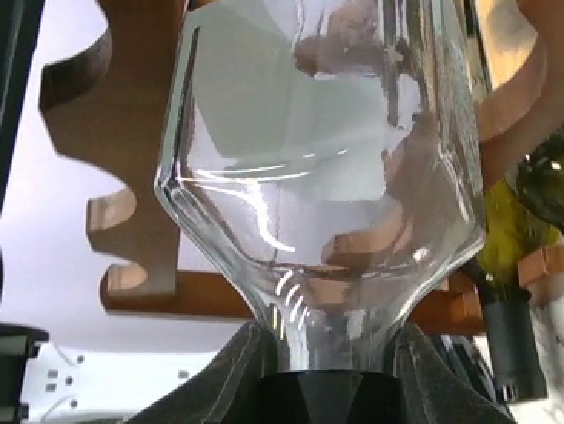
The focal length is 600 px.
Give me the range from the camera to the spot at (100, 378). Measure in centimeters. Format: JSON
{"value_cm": 48.5}
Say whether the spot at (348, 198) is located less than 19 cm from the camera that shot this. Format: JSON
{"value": true}
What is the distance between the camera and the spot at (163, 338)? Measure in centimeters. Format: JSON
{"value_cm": 75.5}
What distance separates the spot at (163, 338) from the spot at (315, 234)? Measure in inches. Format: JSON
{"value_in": 26.6}
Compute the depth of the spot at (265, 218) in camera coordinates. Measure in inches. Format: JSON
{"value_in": 4.6}
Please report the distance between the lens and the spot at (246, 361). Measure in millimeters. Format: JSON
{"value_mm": 116}
